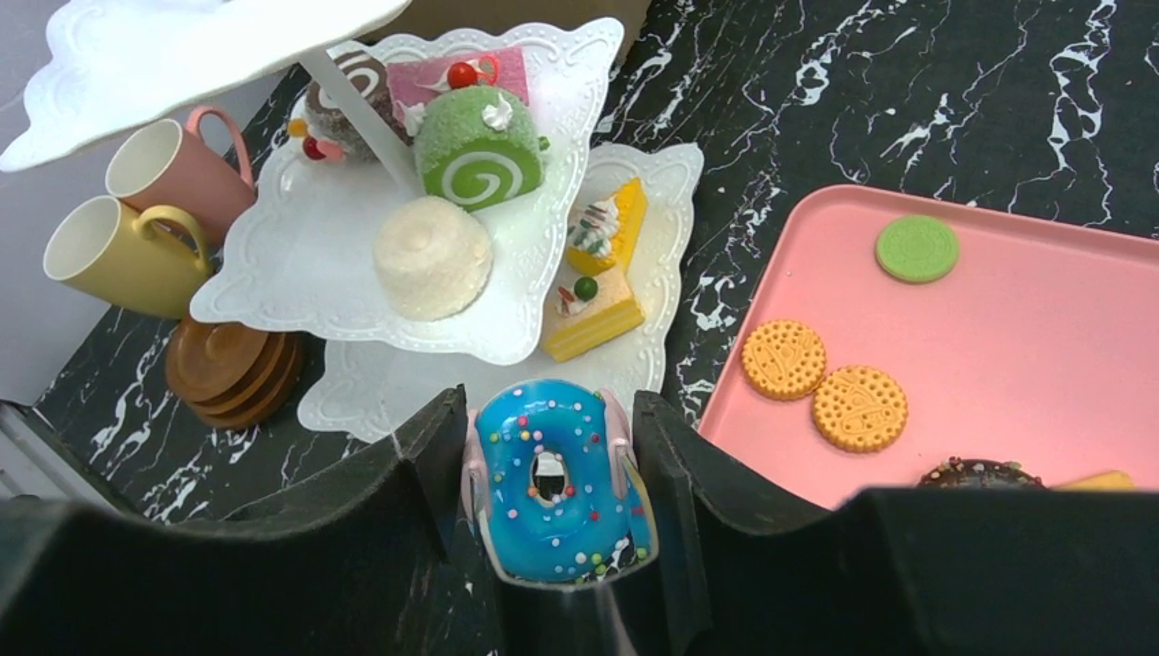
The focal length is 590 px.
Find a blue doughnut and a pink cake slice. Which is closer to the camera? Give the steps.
Blue doughnut: at (552, 536), depth: about 19.4 cm
Pink cake slice: at (416, 78), depth: about 31.1 cm
Depths: 19.4 < 31.1
Answer: blue doughnut
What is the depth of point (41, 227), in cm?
57.3
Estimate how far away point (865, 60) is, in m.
0.431
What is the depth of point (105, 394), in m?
0.547
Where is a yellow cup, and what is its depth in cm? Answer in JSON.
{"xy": [118, 258], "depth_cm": 47.0}
